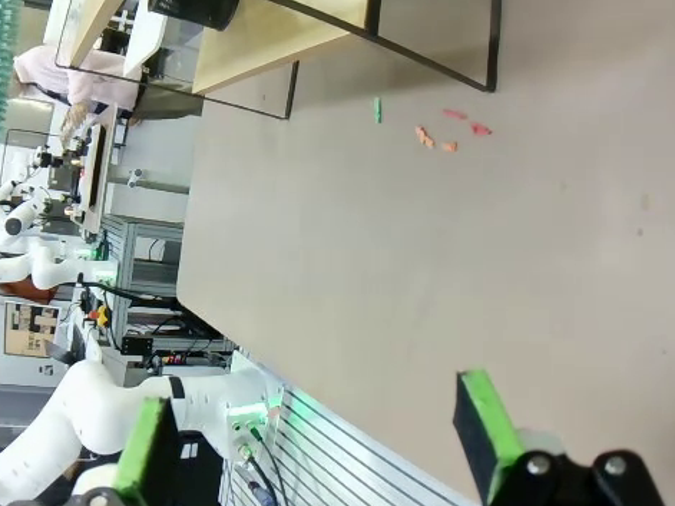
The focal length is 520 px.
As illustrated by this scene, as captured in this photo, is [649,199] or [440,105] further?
[440,105]

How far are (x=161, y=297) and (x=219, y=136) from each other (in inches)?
59.51

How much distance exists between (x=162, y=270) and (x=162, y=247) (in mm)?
211

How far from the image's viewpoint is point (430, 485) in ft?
2.164

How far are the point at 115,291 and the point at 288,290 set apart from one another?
1.521m

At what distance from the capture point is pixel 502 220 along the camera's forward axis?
1.477 ft

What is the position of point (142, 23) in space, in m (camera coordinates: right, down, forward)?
(-0.749, -0.894, 1.773)

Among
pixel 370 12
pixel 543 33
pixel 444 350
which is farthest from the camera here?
pixel 444 350

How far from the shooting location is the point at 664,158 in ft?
1.067

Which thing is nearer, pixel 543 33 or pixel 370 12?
pixel 370 12

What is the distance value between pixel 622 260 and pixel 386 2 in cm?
44.0

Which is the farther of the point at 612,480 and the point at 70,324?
the point at 70,324

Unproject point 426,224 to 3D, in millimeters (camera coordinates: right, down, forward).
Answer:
(92, -29, 528)

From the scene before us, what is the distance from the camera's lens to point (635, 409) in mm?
328

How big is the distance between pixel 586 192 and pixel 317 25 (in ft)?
0.881

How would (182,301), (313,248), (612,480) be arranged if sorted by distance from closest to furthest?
(612,480) < (313,248) < (182,301)

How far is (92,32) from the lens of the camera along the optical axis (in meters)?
0.429

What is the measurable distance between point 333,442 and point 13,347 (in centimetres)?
257.0

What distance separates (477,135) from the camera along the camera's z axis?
1.568 feet

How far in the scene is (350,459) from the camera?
80.2cm

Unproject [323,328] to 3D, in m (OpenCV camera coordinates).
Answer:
(-0.018, 0.098, 0.659)

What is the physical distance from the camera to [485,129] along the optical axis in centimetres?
47.1

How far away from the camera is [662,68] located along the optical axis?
12.73 inches
